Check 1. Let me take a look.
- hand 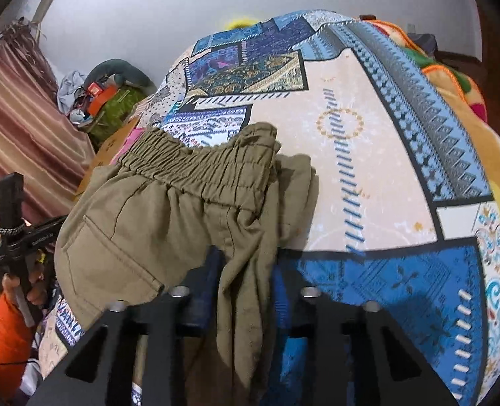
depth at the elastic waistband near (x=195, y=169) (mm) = 169
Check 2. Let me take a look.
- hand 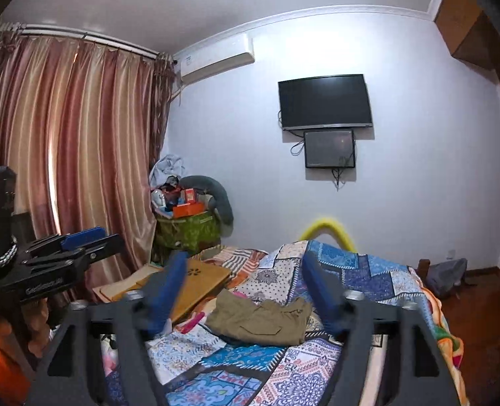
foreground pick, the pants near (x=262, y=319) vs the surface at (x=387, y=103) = pants near (x=262, y=319)
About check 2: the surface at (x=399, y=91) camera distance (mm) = 1125
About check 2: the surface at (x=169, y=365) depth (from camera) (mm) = 355
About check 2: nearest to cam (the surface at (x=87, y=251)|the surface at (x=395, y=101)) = surface at (x=87, y=251)
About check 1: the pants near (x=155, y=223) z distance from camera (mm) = 141
